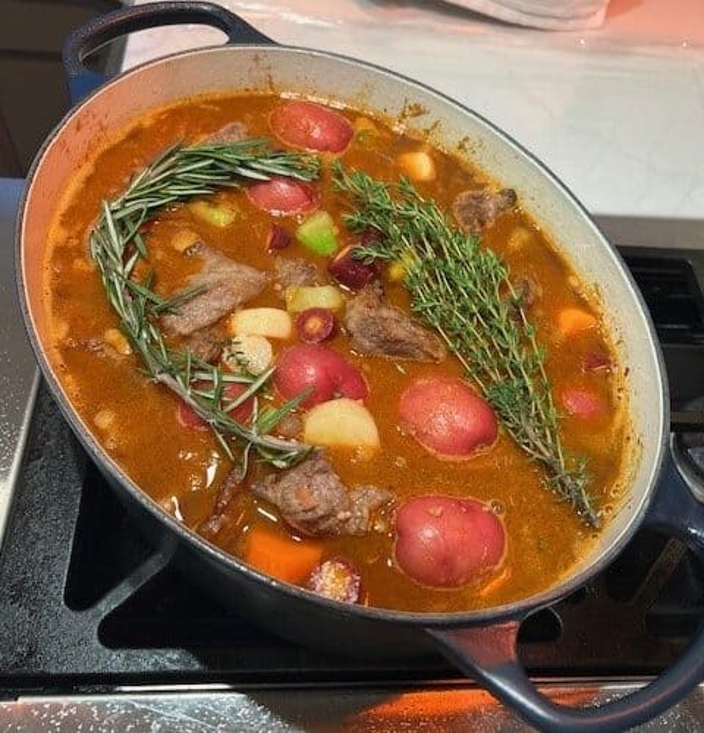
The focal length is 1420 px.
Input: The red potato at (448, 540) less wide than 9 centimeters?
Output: Yep
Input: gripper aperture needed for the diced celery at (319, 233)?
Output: 1.8 centimeters
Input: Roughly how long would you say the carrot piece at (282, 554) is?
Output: 3.0 centimeters
